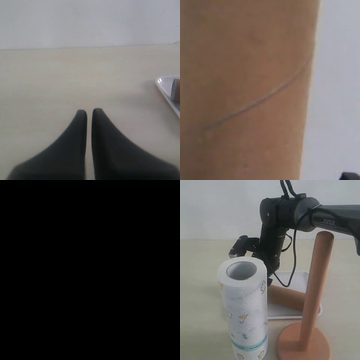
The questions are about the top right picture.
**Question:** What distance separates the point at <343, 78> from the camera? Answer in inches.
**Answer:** 7.0 inches

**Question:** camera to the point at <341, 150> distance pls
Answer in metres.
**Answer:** 0.182 metres

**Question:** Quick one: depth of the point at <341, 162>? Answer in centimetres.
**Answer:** 18.3 centimetres

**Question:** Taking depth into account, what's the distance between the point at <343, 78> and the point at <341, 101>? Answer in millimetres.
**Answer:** 10 millimetres

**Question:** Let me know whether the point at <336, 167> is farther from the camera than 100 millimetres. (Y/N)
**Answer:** Y

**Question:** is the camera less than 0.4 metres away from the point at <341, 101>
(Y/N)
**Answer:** Y

